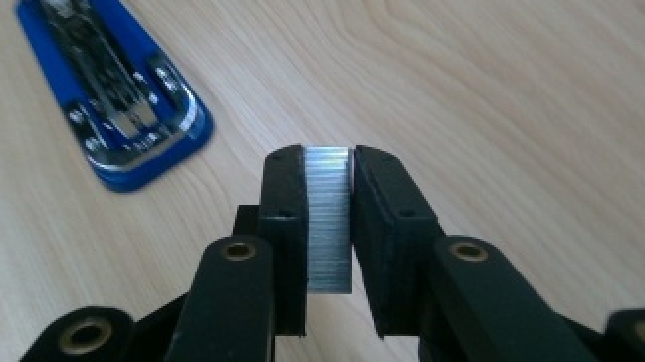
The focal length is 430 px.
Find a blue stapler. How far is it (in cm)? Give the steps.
Position in the image: (132, 108)
Edges: (40, 62), (128, 12)
Size in pixels = √((128 - 40)² + (62 - 12)²) = 101 px
Physical size ≈ 5.0 cm
Distance from the camera = focal length × physical size / size in pixels = 430 × 5.0 / 101 = 21.3 cm
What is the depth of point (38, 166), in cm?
20.3
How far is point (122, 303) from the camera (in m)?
0.174
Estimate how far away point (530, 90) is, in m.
0.203
